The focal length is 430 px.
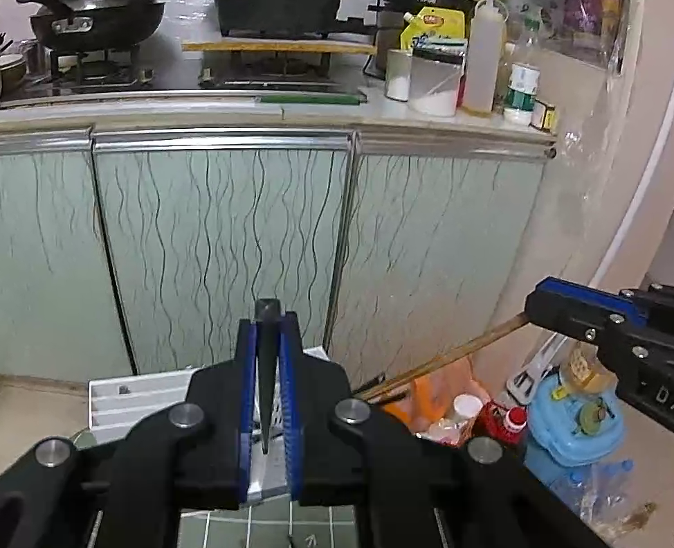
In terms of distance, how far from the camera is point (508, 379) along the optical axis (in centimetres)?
96.2

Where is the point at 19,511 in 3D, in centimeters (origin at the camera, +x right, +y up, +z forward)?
(-4.9, -4.2, 4.7)

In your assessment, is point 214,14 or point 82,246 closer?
point 82,246

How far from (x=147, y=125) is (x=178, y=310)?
1.310 ft

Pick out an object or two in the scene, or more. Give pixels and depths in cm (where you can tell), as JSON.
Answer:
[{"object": "black chopstick", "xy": [267, 393]}, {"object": "wok", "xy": [97, 16], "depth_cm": 61.7}, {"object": "brown chopstick", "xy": [443, 359]}, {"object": "blue tub", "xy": [571, 428], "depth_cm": 83.3}]

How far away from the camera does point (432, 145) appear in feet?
2.397

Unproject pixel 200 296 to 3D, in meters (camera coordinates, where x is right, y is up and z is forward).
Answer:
(-0.277, -0.050, 0.837)

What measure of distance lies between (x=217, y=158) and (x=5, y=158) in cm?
40.1

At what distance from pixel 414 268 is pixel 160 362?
62.1 cm

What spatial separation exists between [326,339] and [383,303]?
0.155 meters

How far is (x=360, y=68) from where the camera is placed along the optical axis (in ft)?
3.607

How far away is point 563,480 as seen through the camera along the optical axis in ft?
2.642

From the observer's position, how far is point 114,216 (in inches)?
27.24

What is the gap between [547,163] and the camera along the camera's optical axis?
0.816m

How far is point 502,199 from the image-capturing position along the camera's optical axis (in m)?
0.836

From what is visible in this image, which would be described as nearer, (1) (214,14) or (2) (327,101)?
(2) (327,101)

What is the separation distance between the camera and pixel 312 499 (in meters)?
0.071

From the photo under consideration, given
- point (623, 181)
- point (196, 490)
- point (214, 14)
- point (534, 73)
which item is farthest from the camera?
point (214, 14)
